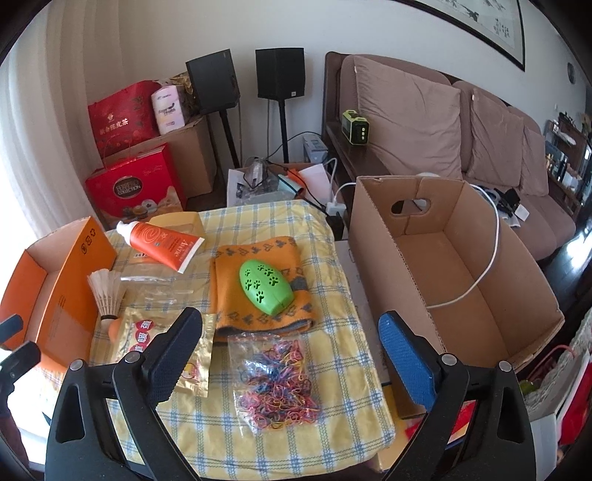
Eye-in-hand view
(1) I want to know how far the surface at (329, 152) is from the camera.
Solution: 85.4 cm.
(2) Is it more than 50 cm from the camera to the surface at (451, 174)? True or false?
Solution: True.
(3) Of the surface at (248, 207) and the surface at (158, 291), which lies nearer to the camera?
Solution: The surface at (158, 291).
